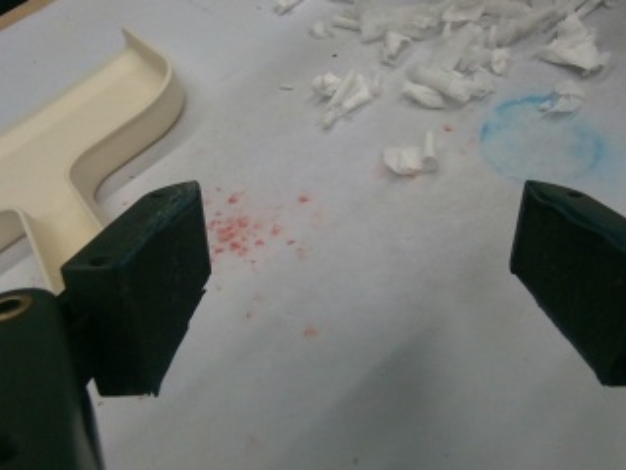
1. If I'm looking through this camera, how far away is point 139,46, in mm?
251
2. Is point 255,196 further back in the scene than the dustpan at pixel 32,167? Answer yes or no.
No.
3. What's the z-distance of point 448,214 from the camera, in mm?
155
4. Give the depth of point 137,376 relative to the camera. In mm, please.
76
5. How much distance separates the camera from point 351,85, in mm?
207
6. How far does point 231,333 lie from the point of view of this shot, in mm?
151
